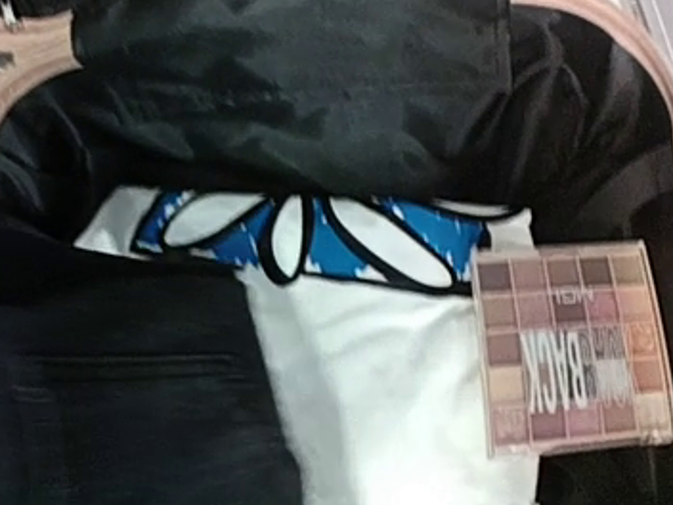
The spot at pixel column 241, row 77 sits 15.0 inches from the camera.
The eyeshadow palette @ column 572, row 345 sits 12.5 inches from the camera.
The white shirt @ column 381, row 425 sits 13.4 inches from the camera.
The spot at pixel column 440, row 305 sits 13.9 inches from the camera.
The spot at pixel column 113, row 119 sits 16.2 inches from the camera.
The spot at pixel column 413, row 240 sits 14.2 inches from the camera.
